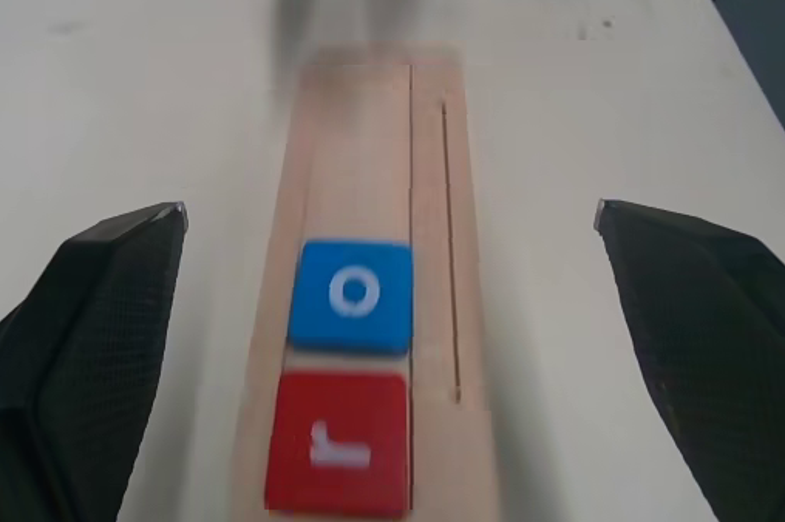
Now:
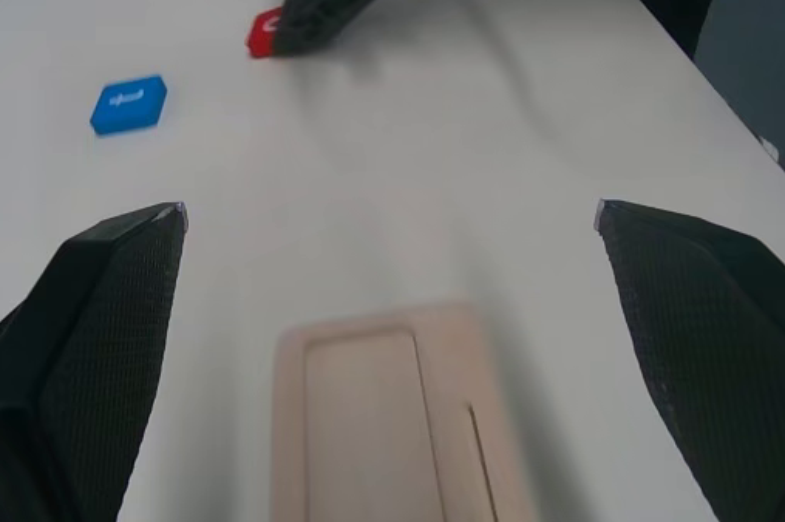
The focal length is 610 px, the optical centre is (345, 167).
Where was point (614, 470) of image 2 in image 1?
[546, 157]
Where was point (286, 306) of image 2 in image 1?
[318, 42]
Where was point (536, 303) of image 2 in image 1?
[514, 62]
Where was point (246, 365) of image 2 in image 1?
[282, 72]
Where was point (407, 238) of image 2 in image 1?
[421, 13]
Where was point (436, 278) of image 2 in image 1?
[440, 39]
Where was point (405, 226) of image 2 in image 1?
[422, 6]
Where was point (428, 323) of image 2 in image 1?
[429, 58]
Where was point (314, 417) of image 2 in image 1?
[332, 101]
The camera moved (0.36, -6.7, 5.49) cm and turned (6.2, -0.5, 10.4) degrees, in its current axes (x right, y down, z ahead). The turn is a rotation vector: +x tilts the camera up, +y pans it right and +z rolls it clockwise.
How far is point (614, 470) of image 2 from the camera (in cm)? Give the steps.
In image 1: (546, 157)
Lens distortion: small
Without the rotation = (546, 157) rotated by (-6.2, 0.5, -10.4) degrees = (553, 186)
Shift in y = 186 − 470 = -284 px
Pixels from centre = 186 − 167 = 19 px
Depth = (focal length × move down − pixels from centre × move ahead) / shift = (610 × (-6.7) − 19 × 5.49) / (-284) = (-4087 − 104.31) / (-284) = -4191.31 / (-284) = 14.8 cm
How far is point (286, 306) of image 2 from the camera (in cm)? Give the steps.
In image 1: (318, 42)
Lens distortion: small
Without the rotation = (318, 42) rotated by (-6.2, 0.5, -10.4) degrees = (308, 116)
Shift in y = 116 − 306 = -190 px
Pixels from centre = 116 − 167 = -51 px
Depth = (focal length × move down − pixels from centre × move ahead) / shift = (610 × (-6.7) − (-51) × 5.49) / (-190) = (-4087 − (-279.99)) / (-190) = -3807.01 / (-190) = 20.0 cm
